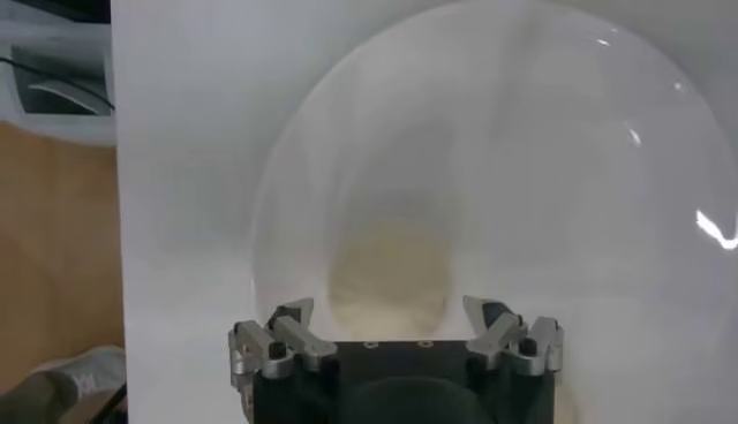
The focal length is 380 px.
Q1. Report the point-to-point distance between the spot at (435, 257) and the bun seen at (390, 280).
A) 0.134m
B) 0.067m
C) 0.034m
A1. C

Q2. Range to the bun seen at (390, 280)?
A) 0.254m
B) 0.498m
A2. A

Q3. So how far away from us is the spot at (707, 133) in this picture?
A) 0.246m
B) 0.423m
A3. A

Q4. Range to the spot at (88, 350)?
A) 0.199m
B) 2.104m
C) 0.437m
D) 0.958m
A4. D

Q5. What's the straight distance from the spot at (707, 133) over to the spot at (684, 24)?
A) 0.072m
B) 0.143m
A5. A

Q6. Tell me the distance from the viewpoint to the spot at (684, 24).
A) 0.244m
B) 1.422m
C) 0.439m
D) 0.790m
A6. A

